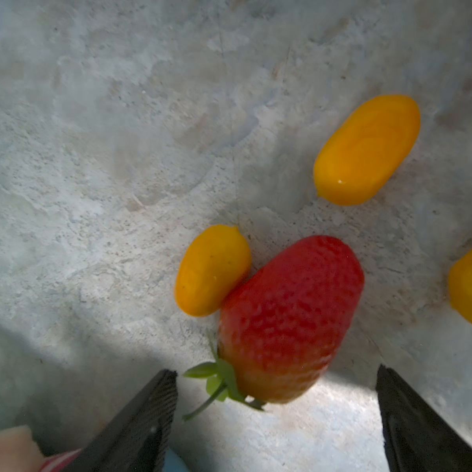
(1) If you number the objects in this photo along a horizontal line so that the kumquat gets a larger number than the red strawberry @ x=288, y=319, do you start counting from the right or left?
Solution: right
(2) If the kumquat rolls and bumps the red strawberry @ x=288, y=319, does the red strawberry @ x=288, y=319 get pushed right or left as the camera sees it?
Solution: right
